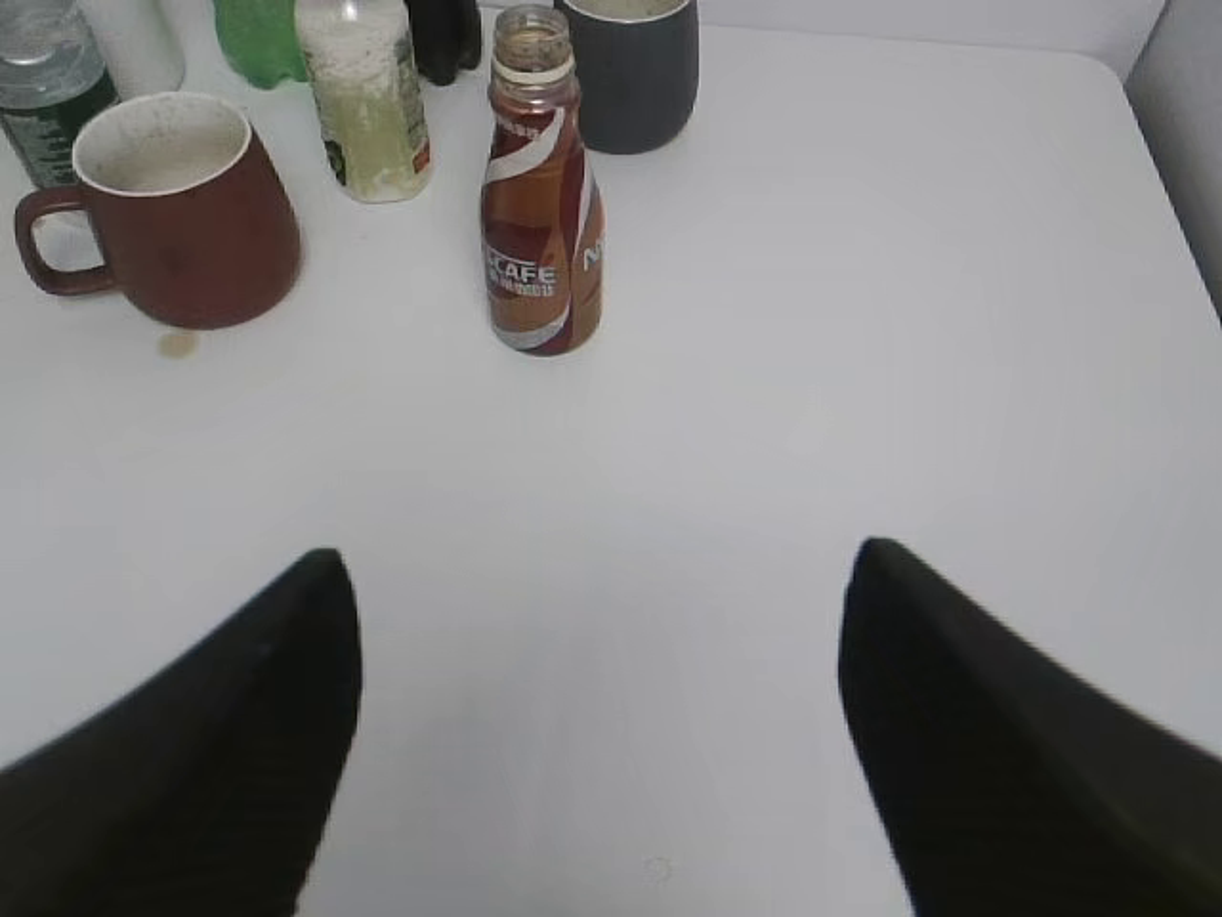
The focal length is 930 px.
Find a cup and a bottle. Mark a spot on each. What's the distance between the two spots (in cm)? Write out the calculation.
Cup: pixel (180, 191), depth ≈ 39.6 cm
Bottle: pixel (541, 209), depth ≈ 38.6 cm
Gap across the image ≈ 15.2 cm
Depth gap = 39.6 − 38.6 = 1.0 cm
Straight-line distance = √(gap across the image² + depth gap²) = √(15.2² + 1.0²) = 15.2 cm
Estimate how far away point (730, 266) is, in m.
0.490
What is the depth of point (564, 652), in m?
0.357
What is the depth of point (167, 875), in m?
0.071
